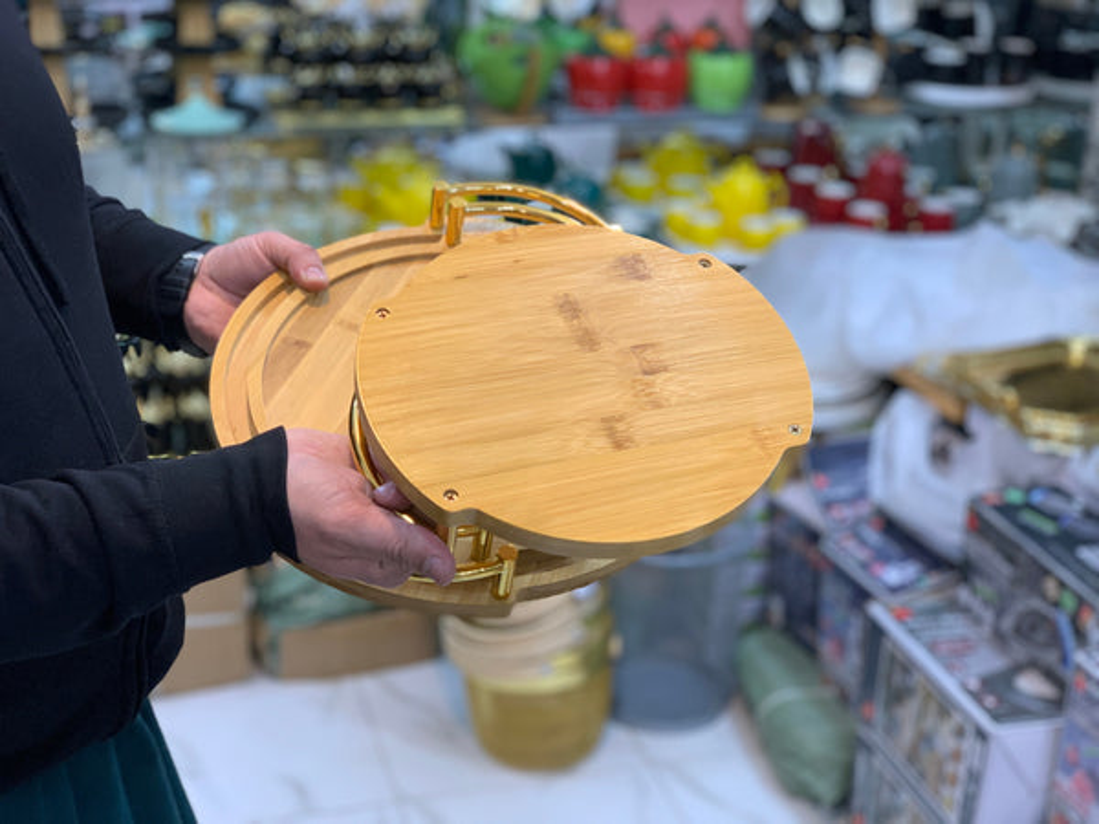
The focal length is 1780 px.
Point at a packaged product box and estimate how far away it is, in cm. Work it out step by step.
Location: (1035, 572)
Opposite edges: (1011, 487), (1065, 674)
Apparent size = sqrt((1065 - 1011)^2 + (674 - 487)^2) = 195 px
Physical size: about 26.0 cm
Depth = focal length * physical size / apparent size = 1780 * 26.0 / 195 = 237.3 cm
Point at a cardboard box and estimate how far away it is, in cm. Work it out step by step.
Location: (345, 643)
Opposite edges: (255, 652), (436, 634)
Apparent size = sqrt((436 - 255)^2 + (652 - 634)^2) = 182 px
Physical size: about 31.6 cm
Depth = focal length * physical size / apparent size = 1780 * 31.6 / 182 = 309.1 cm
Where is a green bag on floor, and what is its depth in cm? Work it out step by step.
Location: (797, 716)
Opposite edges: (753, 628), (839, 802)
Apparent size = sqrt((839 - 753)^2 + (802 - 628)^2) = 194 px
Physical size: about 30.8 cm
Depth = focal length * physical size / apparent size = 1780 * 30.8 / 194 = 282.6 cm
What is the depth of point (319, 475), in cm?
152.4
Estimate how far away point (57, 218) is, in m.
1.601
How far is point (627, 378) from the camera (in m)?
1.553
